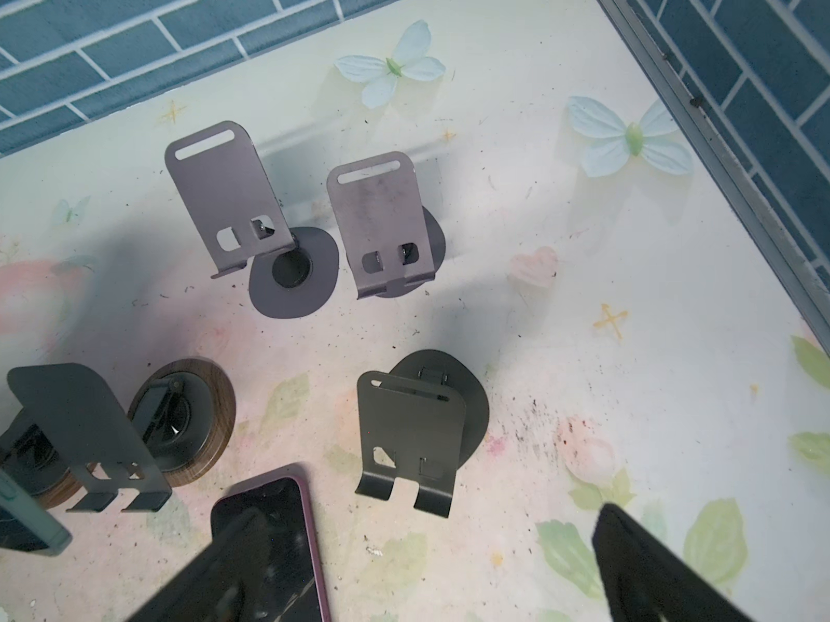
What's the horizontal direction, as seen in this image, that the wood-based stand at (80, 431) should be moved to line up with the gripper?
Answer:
right
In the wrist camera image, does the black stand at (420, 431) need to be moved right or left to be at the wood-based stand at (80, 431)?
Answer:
left
